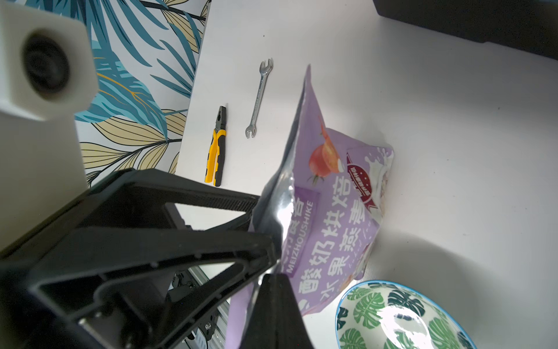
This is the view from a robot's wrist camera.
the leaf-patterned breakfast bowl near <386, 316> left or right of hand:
right
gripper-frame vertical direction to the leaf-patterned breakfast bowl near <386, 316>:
down
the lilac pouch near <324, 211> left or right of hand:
right
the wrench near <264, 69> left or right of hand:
left
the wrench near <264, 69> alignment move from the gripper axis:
left by 0.9 in, then up by 3.3 in
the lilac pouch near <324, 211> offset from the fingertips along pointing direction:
1.4 in
